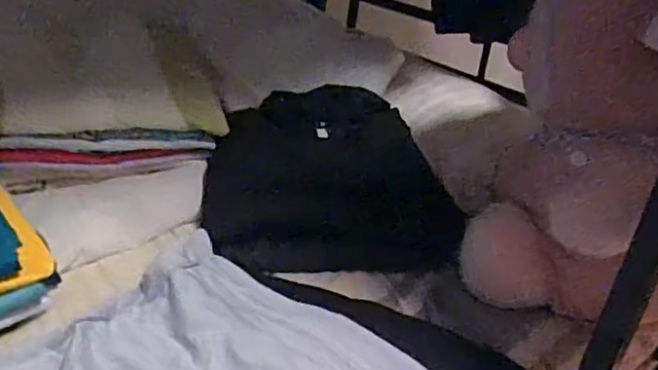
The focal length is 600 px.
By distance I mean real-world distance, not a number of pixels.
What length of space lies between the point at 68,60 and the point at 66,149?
0.112 metres

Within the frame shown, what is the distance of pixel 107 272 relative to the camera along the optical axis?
0.672m

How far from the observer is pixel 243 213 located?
0.771 m

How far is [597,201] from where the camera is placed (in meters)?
0.597

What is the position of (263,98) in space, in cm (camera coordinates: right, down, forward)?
(-10.1, -13.3, 93.1)

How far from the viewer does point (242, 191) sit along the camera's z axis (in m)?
0.796

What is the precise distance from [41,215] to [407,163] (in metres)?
0.460

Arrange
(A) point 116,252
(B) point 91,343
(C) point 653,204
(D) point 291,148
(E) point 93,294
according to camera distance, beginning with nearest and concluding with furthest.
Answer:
1. (C) point 653,204
2. (B) point 91,343
3. (E) point 93,294
4. (A) point 116,252
5. (D) point 291,148

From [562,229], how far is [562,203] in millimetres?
27

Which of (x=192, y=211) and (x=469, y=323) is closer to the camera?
(x=469, y=323)

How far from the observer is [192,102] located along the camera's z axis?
0.811 m

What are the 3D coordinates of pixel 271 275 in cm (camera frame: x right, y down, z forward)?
(-6.7, 10.4, 69.5)

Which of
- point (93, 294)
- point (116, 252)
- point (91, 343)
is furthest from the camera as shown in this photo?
point (116, 252)

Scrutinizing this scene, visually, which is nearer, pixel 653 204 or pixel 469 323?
pixel 653 204

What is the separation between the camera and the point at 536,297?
2.076 feet

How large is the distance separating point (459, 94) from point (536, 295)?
1.462ft

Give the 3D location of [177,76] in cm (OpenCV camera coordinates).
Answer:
(-20.9, -15.0, 83.5)

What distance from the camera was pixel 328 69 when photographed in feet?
3.250

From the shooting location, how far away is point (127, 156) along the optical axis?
0.773m

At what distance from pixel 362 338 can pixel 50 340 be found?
29.4 centimetres

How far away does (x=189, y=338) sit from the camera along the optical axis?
58.1 cm

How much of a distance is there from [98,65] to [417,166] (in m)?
0.434

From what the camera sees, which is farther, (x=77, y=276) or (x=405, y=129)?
(x=405, y=129)
